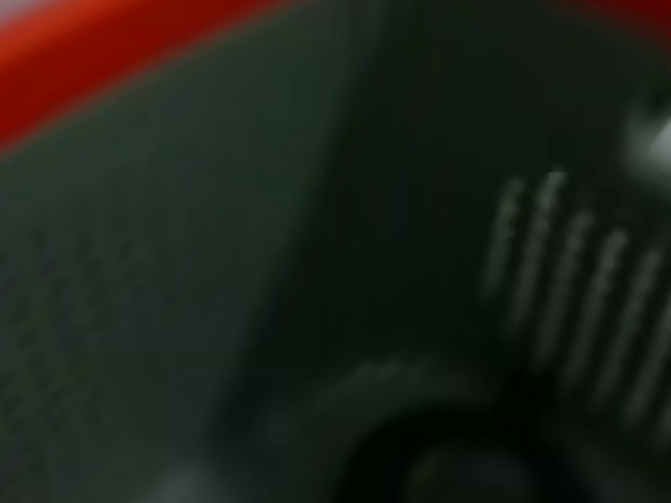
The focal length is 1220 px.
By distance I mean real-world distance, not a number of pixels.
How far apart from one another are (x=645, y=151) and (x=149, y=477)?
0.178m

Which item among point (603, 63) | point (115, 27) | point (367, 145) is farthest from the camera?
point (367, 145)

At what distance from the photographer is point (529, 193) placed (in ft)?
1.086

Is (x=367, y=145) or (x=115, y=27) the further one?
(x=367, y=145)

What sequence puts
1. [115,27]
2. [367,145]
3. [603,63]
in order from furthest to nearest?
[367,145]
[603,63]
[115,27]

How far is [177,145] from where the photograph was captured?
285mm

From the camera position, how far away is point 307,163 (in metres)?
0.332

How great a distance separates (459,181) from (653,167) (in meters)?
0.063

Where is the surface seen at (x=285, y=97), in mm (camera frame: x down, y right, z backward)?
(-39, -13, -305)

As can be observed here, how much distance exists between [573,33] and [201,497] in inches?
7.16

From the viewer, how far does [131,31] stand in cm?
25.1

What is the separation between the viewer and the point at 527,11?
0.290 m

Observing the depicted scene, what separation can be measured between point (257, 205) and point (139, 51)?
7.9 centimetres

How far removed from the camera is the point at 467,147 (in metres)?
0.333

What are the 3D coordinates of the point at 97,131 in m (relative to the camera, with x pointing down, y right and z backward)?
(-0.026, -0.052, -0.262)

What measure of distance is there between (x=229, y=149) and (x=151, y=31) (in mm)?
52

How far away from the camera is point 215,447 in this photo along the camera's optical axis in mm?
383

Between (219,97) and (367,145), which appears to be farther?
(367,145)

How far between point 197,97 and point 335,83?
5.0 cm

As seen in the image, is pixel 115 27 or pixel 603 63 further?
pixel 603 63

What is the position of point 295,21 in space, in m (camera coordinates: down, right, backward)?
(-0.055, -0.010, -0.289)

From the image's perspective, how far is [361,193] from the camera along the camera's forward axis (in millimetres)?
355

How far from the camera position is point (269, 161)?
0.318 meters
